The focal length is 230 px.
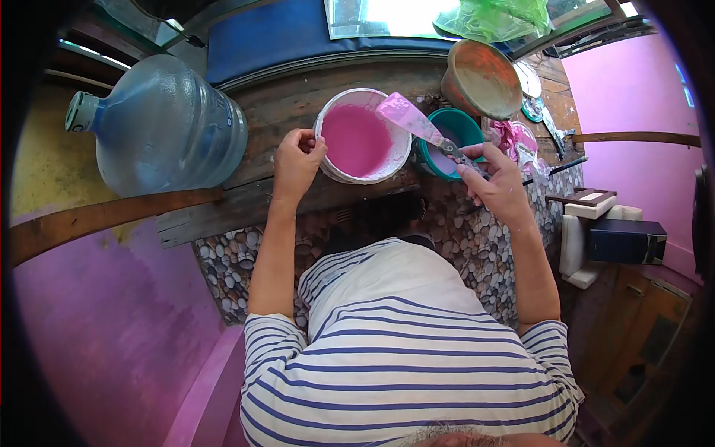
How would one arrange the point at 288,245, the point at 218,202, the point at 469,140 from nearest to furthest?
1. the point at 288,245
2. the point at 469,140
3. the point at 218,202

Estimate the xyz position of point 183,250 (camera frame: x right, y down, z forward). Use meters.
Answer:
(-1.253, 0.195, 1.235)

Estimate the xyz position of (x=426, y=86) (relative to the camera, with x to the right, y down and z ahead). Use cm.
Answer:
(19.3, -40.9, 58.4)

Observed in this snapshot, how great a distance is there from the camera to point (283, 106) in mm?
551

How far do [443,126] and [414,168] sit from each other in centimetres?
14.3

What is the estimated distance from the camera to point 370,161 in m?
0.558

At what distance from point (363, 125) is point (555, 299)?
56.5 cm

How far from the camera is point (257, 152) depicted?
55.9cm

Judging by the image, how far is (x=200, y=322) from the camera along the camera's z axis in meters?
1.144

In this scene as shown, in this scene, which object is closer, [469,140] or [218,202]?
[469,140]

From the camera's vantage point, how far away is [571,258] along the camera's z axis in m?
1.192

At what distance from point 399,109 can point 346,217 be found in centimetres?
98.9

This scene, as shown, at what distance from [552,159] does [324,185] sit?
91.3cm

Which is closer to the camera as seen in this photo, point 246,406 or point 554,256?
point 246,406

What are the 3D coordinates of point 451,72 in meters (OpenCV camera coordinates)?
(0.219, -0.366, 0.441)

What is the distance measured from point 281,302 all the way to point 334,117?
17.97 inches

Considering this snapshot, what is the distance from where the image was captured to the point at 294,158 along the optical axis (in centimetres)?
32.1

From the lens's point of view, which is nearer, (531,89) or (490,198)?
(490,198)

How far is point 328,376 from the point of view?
0.194m

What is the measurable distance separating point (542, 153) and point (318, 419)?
102.8 cm

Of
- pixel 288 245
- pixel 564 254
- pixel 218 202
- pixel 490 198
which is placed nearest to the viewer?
pixel 490 198

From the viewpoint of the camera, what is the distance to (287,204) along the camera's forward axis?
32.6 cm

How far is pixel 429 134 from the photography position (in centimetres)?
30.6
